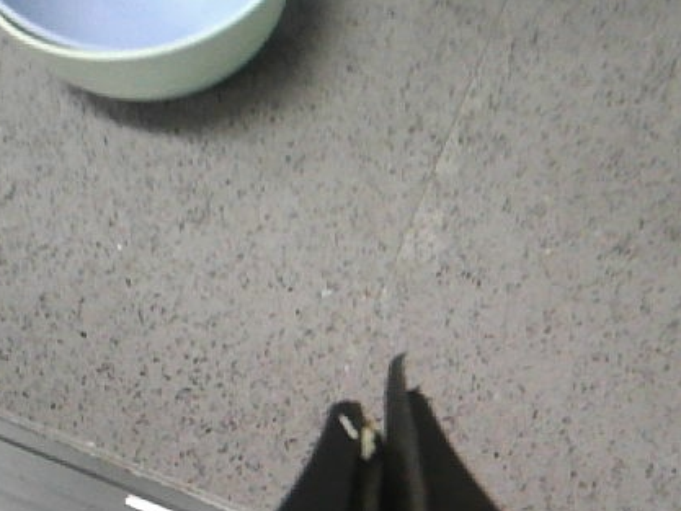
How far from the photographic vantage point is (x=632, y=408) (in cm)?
28.6

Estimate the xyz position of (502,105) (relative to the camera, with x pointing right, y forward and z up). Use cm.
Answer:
(7.3, 35.8, 6.7)

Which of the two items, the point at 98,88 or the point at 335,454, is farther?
the point at 98,88

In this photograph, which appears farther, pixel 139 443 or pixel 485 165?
pixel 485 165

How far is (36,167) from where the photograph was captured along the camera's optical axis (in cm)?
35.4

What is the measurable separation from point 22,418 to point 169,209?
0.098 m

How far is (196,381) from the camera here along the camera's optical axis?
0.300 m

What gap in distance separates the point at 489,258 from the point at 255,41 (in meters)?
0.134

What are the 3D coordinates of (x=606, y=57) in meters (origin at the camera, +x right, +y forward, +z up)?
(0.123, 0.368, 0.091)

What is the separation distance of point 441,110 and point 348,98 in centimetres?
4.3

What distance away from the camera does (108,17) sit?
14.89 inches

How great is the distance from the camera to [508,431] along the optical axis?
284 mm

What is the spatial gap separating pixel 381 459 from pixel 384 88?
0.950ft

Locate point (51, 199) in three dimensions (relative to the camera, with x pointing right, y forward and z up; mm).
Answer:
(-122, 345, 24)

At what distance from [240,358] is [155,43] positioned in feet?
0.546

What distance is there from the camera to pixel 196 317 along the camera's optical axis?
313mm

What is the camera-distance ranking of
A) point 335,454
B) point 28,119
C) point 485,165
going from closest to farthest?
point 335,454 < point 485,165 < point 28,119

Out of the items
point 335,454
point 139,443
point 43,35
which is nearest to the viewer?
point 335,454

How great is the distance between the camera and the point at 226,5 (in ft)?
1.269

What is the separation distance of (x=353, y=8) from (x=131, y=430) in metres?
0.224

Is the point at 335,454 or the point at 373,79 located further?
the point at 373,79

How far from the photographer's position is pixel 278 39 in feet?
1.263

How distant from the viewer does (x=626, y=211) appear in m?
0.327
